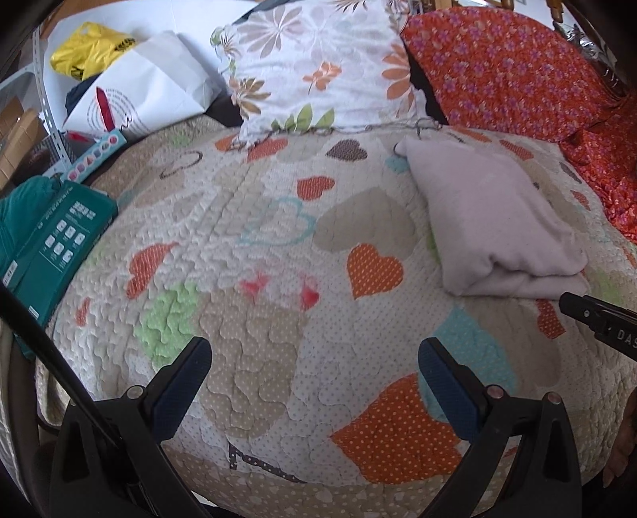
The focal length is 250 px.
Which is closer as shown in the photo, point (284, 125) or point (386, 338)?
point (386, 338)

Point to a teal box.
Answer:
(52, 247)

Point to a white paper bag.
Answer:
(139, 88)

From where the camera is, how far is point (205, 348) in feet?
0.330

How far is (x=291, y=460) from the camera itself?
133 millimetres

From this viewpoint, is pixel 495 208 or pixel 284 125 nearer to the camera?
pixel 495 208

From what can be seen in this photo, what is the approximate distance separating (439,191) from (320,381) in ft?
0.683

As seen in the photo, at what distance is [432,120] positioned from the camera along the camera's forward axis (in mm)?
410

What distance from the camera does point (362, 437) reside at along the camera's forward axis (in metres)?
0.137

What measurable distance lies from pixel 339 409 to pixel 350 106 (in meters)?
0.505

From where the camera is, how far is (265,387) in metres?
0.165

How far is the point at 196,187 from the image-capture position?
1.245 ft

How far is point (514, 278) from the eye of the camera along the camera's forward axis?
0.550 ft

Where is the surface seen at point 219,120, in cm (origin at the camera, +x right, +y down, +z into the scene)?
(-28.5, -43.6, 59.4)

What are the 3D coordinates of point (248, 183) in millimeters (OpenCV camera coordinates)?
(-108, -134, 370)

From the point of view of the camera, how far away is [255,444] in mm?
140

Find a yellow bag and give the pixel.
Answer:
[88,52]

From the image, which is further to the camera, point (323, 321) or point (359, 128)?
point (359, 128)

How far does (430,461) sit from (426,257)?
0.184m

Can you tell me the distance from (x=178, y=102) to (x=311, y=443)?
77.6 centimetres
